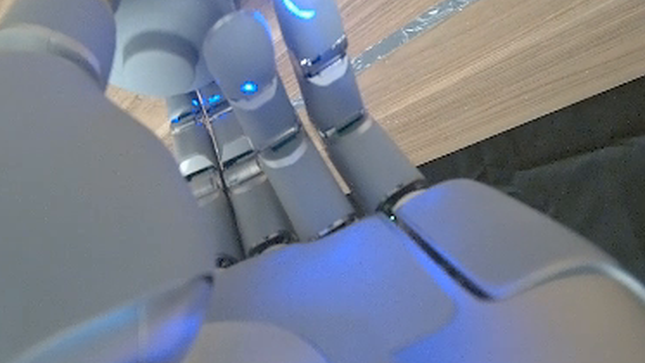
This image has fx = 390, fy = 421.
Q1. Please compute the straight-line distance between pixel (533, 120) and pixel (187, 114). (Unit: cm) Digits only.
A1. 44.1

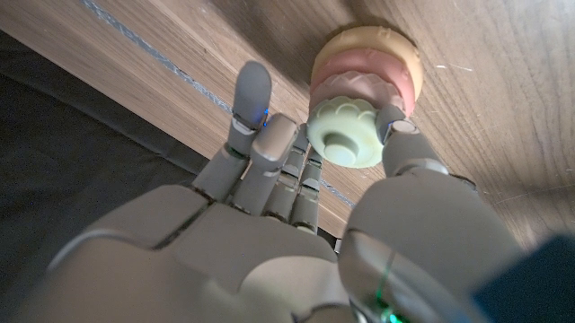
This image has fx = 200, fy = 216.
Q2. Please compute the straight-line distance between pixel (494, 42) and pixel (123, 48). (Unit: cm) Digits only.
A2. 38.3

